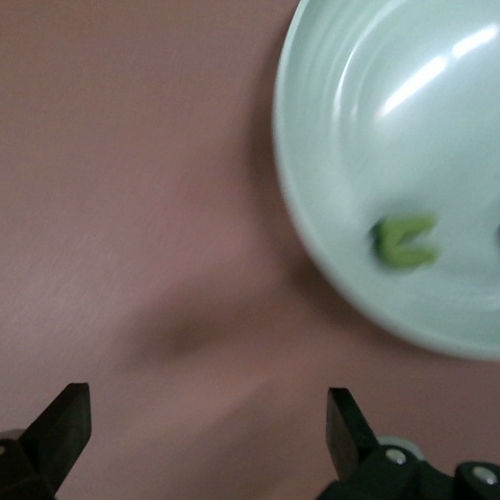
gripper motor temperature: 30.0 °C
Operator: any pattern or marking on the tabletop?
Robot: No printed pattern, it's a plain pinkish-brown surface with soft shadows across it.
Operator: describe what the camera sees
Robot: A pale green round dish with a small green U-shaped piece in it sits at the upper right on a pinkish-brown surface, with two black gripper fingers at the bottom edge.
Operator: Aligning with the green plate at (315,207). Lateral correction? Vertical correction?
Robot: 4.7 cm right, then 8.1 cm up
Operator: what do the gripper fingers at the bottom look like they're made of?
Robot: They look like black plastic, with metal screws.
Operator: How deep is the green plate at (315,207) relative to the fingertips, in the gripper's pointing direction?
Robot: 2.7 cm
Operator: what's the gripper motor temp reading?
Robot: 30.0 °C
